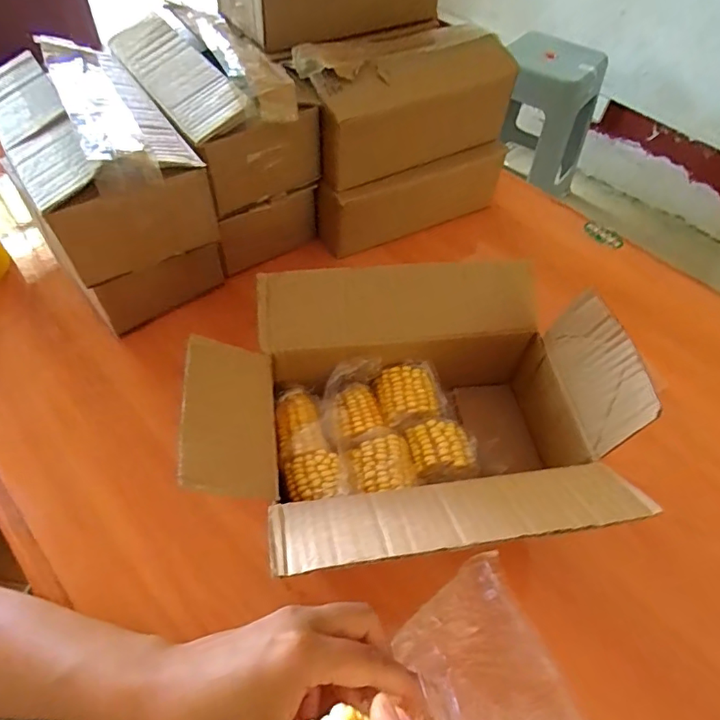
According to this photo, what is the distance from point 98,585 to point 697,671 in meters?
0.396

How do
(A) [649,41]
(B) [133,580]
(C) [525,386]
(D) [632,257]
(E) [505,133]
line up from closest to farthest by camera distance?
(B) [133,580] < (C) [525,386] < (D) [632,257] < (A) [649,41] < (E) [505,133]

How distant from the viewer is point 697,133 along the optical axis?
63.99 inches

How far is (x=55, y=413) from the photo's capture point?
404 millimetres

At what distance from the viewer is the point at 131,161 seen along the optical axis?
0.333 metres

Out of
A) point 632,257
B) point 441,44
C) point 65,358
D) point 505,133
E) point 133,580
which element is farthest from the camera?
point 505,133

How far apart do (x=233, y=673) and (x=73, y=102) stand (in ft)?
1.458

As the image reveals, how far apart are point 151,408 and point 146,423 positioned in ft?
0.043

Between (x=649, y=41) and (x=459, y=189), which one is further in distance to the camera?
(x=649, y=41)

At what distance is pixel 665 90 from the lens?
161.4 centimetres

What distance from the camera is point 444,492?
0.293 m

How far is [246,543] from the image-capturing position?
0.345m

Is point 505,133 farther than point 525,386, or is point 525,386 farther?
point 505,133

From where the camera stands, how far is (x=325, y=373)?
1.260 feet

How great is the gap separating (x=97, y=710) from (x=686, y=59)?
2033 mm

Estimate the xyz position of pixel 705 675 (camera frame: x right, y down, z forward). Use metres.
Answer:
(0.222, 0.202, 0.321)

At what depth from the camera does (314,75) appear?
0.418 metres

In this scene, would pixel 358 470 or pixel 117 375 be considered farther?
pixel 117 375

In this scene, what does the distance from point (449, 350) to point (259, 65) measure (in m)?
0.290

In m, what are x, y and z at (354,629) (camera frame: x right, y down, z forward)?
(-0.003, 0.150, 0.278)

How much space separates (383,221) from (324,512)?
32.9 cm

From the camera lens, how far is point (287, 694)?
0.796 feet

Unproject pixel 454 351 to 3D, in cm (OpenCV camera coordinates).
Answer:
(7.4, -0.7, 39.4)
